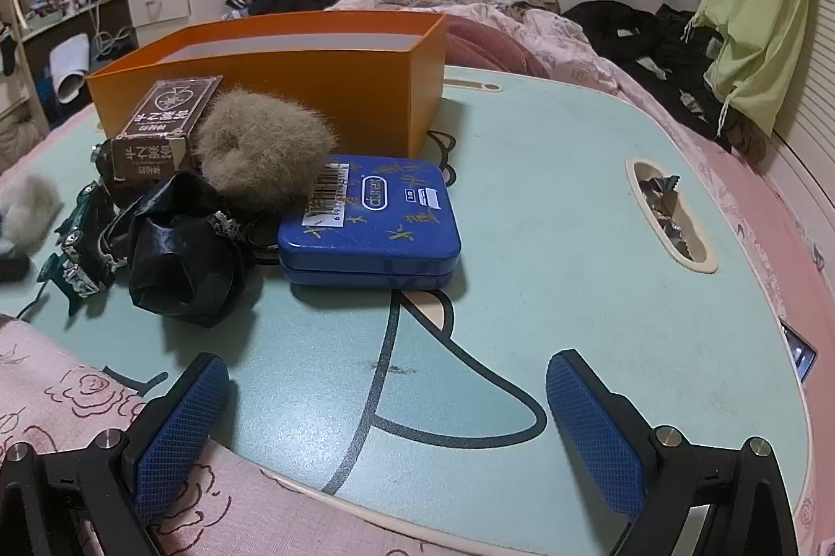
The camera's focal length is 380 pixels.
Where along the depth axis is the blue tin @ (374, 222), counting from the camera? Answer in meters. about 0.137 m
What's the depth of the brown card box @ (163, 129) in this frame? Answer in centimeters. about 13.7 cm
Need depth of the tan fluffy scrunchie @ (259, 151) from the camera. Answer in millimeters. about 127 mm
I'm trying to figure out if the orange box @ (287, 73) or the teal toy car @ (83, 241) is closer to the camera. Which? the teal toy car
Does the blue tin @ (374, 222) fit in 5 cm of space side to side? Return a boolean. false
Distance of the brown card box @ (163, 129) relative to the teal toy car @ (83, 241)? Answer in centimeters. about 5.9 cm
